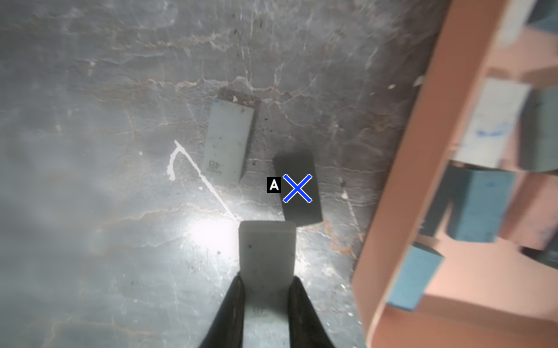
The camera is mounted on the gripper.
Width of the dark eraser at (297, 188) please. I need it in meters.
0.026 m
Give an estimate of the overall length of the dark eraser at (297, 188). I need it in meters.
0.049 m
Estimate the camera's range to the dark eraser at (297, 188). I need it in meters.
0.131 m
